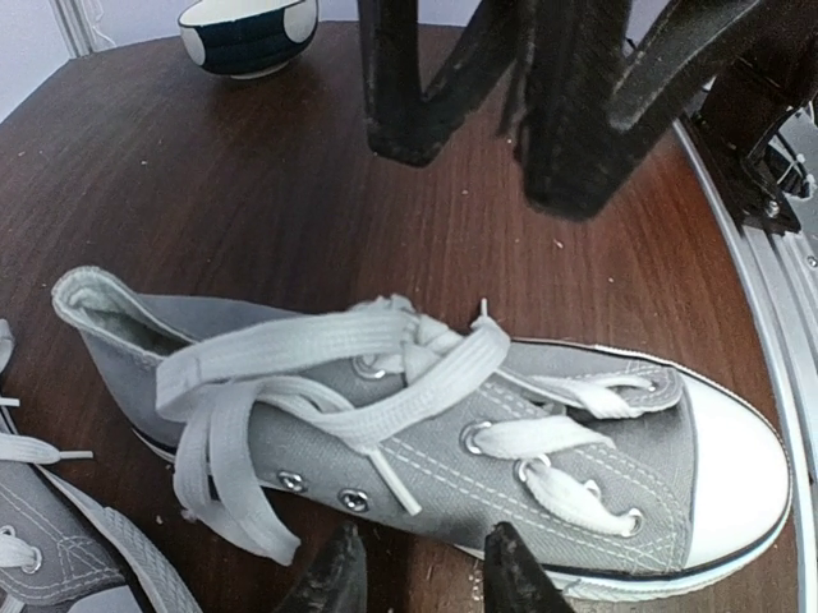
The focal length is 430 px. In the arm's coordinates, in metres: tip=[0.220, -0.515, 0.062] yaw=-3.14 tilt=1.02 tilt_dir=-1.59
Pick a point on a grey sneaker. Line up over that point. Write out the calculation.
Grey sneaker: at (435, 436)
Going straight down, the gripper lands at: (423, 543)
Error right in the picture ≈ 0.002 m
Error up in the picture ≈ 0.025 m
Picture right, in the arm's axes = (cos(yaw), sin(yaw)) = (cos(-3.14), sin(-3.14)) = (-1.000, -0.002)
Picture up, in the arm's axes = (-sin(yaw), cos(yaw)) = (0.002, -1.000)
Move = error right × picture right + error up × picture up = 0.002 × (-1.000, -0.002) + 0.025 × (0.002, -1.000) = (-0.002, -0.025) m
Goal = tip + move = (0.220, -0.515) + (-0.002, -0.025) = (0.218, -0.540) m
Distance to move = √((-0.002)² + (-0.025)²) = 0.025 m
Lined up before the move (within 0.02 m)? 0.025 ≥ 0.02, so no
